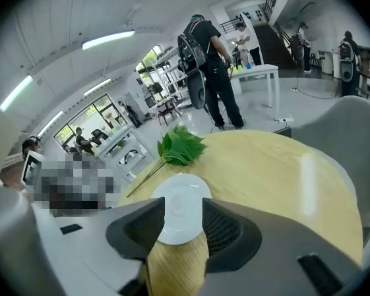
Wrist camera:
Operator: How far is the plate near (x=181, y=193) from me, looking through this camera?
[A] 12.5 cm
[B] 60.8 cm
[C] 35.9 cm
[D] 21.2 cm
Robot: D
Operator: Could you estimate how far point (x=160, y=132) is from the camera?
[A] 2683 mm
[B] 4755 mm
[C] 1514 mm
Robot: A
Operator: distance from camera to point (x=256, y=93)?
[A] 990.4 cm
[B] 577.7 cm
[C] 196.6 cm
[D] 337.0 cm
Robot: C
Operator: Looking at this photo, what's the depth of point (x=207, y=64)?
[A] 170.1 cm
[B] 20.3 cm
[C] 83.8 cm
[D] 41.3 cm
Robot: C
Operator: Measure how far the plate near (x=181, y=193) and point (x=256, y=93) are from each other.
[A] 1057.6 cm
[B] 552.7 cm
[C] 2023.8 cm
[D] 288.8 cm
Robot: D
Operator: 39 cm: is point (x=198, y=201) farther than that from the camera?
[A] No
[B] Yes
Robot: A
